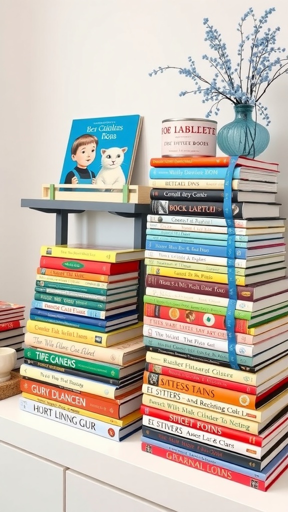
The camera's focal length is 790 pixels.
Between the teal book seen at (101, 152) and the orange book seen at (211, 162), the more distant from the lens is the teal book.
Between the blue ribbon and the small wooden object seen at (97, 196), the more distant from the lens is the small wooden object.
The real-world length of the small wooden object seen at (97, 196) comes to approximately 0.27 meters.
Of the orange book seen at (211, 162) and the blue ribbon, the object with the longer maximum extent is the blue ribbon.
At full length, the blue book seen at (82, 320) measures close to 0.25 meters.
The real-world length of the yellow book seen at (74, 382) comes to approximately 0.27 meters.
